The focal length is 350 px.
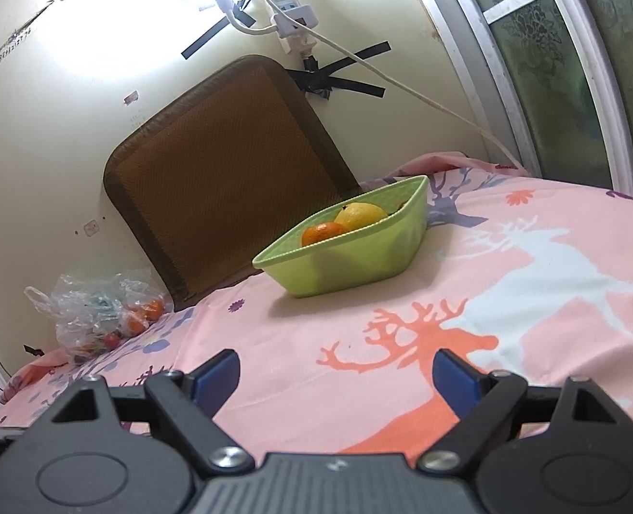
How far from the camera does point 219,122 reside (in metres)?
0.56

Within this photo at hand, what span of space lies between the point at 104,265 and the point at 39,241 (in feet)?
0.60

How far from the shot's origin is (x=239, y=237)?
611mm

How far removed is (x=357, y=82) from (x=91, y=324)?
63.5 centimetres

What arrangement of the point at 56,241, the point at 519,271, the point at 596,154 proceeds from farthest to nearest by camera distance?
the point at 56,241
the point at 596,154
the point at 519,271

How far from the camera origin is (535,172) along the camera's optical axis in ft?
1.80

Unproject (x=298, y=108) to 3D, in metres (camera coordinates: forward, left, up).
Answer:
(0.563, 0.032, 0.249)

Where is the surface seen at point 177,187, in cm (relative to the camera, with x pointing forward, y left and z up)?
(58.6, 24.4, 12.3)

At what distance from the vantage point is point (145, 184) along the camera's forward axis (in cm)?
58.2

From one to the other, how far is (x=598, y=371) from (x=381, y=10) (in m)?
0.66

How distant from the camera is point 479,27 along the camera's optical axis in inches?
18.80

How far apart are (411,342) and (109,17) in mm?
765

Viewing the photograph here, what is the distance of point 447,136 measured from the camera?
1.987 ft

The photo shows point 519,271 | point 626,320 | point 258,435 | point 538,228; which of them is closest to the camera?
point 626,320

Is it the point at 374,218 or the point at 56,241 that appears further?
the point at 56,241

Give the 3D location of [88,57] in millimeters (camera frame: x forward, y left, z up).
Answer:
(518, 454, 395)

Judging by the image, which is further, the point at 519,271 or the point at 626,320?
the point at 519,271

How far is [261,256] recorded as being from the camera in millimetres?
388

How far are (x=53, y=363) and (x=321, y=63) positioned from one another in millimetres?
840

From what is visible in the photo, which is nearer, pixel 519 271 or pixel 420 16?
pixel 519 271

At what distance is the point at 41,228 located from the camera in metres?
0.59

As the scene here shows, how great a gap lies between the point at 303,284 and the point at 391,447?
0.22 metres

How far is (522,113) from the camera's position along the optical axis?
51.3 centimetres
